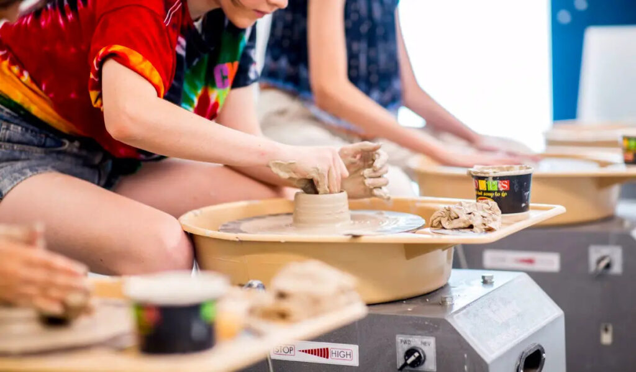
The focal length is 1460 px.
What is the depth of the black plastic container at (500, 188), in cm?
221.6
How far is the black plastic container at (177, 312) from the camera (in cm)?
162.1
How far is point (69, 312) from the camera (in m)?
1.719
